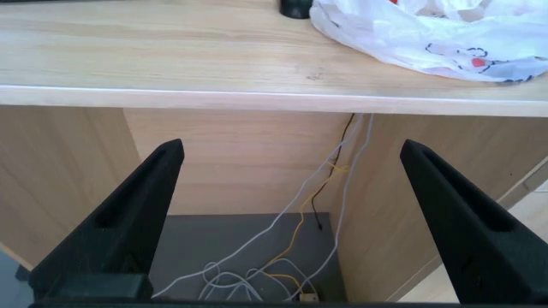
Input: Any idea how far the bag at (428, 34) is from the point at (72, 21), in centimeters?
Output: The distance is about 36.9 centimeters.
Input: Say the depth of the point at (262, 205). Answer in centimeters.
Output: About 118.7 centimeters from the camera.
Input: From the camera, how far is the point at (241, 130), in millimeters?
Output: Its depth is about 886 millimeters.
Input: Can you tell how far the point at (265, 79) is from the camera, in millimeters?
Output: The depth is 262 millimeters.
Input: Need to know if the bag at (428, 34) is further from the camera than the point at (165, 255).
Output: No
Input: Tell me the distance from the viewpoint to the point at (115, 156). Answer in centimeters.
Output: 75.4 centimeters.
